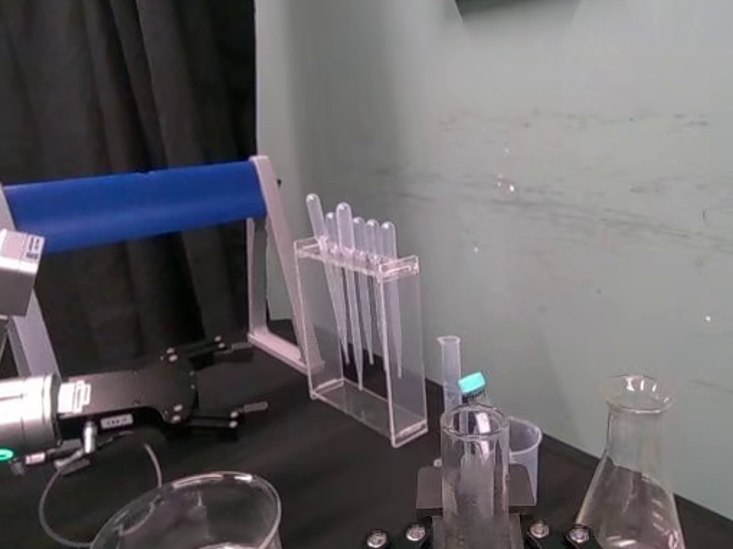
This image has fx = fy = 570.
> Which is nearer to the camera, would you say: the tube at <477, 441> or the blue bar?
the tube
